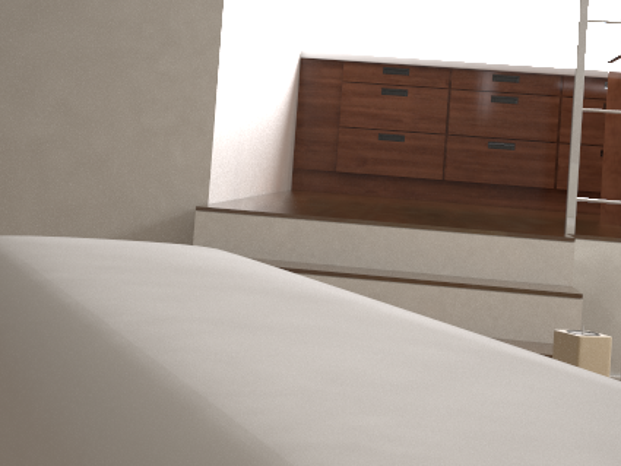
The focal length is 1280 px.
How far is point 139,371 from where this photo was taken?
308 mm

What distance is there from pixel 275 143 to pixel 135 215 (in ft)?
6.65

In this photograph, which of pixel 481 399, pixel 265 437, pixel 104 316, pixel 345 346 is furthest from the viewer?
pixel 104 316

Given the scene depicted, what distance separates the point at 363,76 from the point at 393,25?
75 cm

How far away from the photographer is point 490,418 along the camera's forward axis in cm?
27

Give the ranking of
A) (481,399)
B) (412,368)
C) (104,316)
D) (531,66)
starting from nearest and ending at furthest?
(481,399) → (412,368) → (104,316) → (531,66)

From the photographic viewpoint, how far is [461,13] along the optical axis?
7.86 metres

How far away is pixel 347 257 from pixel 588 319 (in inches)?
33.2

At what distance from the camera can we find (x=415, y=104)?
7.28m

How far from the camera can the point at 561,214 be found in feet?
22.2

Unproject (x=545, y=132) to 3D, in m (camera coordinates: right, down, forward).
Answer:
(1.31, -0.57, 7.23)

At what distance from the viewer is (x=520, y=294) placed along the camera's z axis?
3845 mm

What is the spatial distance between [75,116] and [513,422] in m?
4.28

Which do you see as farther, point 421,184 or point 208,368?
point 421,184

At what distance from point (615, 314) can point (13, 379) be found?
408 centimetres

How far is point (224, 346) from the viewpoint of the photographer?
333 millimetres

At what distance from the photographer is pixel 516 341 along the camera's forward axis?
151 inches

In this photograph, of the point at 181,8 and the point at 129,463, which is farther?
the point at 181,8

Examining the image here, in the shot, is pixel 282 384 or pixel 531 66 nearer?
pixel 282 384

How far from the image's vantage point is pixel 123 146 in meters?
4.43

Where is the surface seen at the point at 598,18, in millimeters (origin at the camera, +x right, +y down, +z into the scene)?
(1749, -1308, 7794)

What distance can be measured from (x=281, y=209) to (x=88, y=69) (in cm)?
84

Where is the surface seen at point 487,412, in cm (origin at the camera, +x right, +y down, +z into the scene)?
(4, 4, 27)
